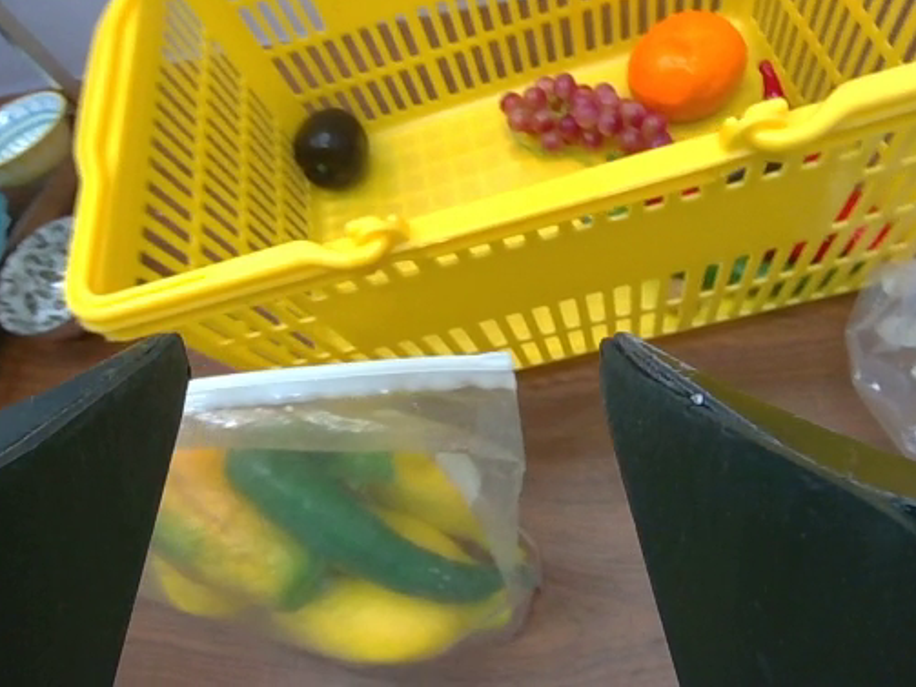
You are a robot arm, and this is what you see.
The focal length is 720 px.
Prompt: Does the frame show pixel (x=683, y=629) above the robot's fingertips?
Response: no

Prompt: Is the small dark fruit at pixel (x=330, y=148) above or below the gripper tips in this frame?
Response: above

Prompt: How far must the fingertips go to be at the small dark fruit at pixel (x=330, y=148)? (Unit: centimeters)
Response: 43.8 cm

